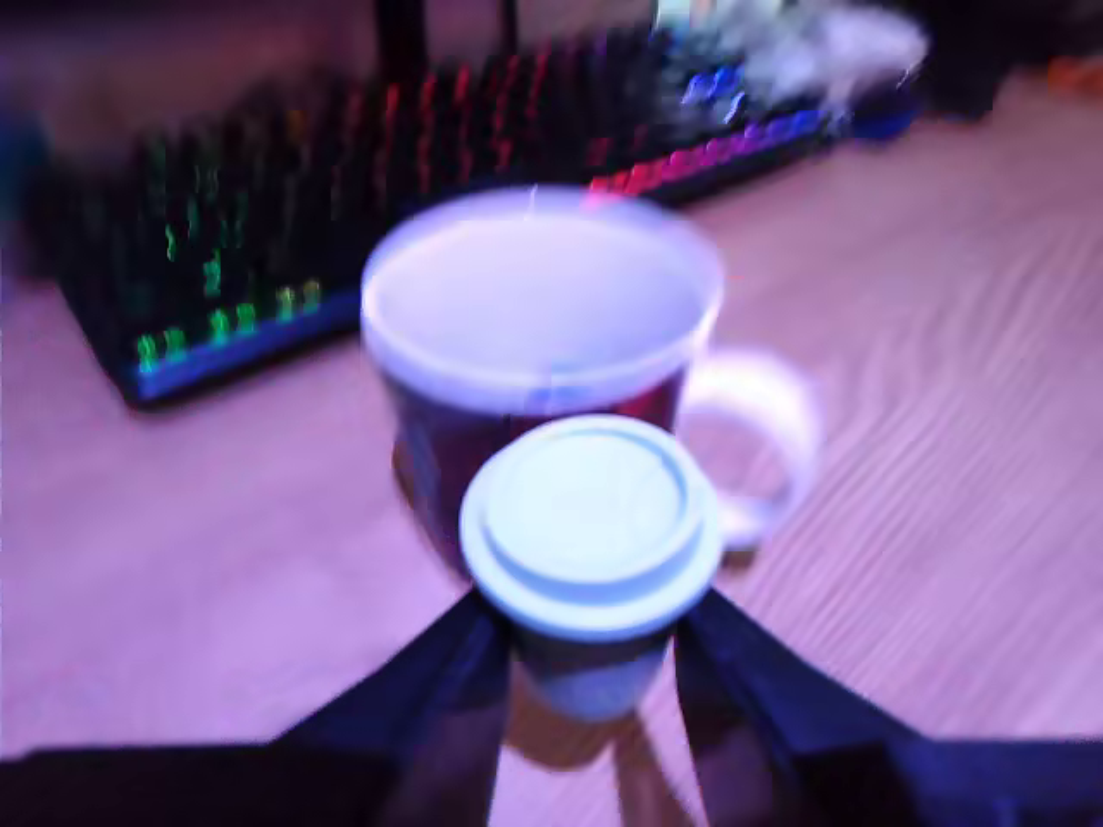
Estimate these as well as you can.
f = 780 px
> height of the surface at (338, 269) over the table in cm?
Approx. 3.0 cm
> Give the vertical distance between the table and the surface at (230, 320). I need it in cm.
Approx. 2.8 cm
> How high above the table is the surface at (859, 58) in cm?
Approx. 3.4 cm
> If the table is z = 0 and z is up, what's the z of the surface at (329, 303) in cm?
Approx. 2.2 cm
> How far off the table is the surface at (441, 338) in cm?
Approx. 5.3 cm
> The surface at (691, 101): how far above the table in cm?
Approx. 3.6 cm
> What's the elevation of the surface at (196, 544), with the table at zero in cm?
Approx. 0.0 cm
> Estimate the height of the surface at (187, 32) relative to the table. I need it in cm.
Approx. 7.2 cm
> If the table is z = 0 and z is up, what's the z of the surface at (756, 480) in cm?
Approx. 0.0 cm
